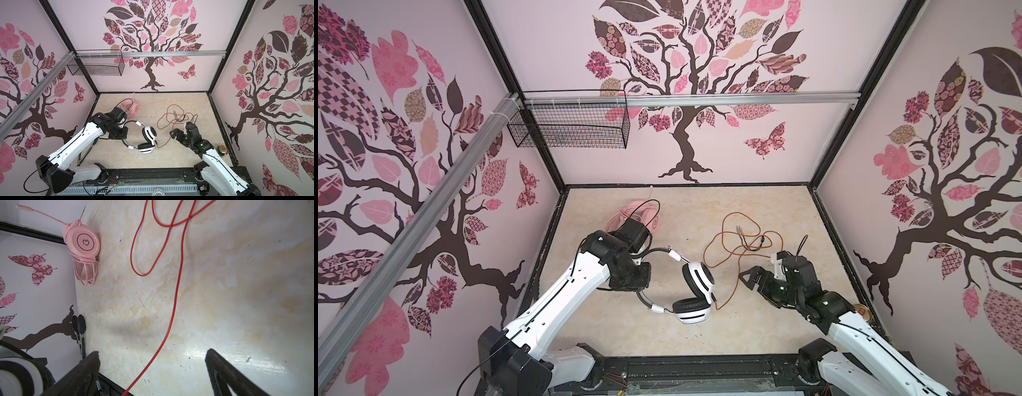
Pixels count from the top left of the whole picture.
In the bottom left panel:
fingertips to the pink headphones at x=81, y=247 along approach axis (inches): 13.2
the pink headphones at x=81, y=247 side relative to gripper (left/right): left
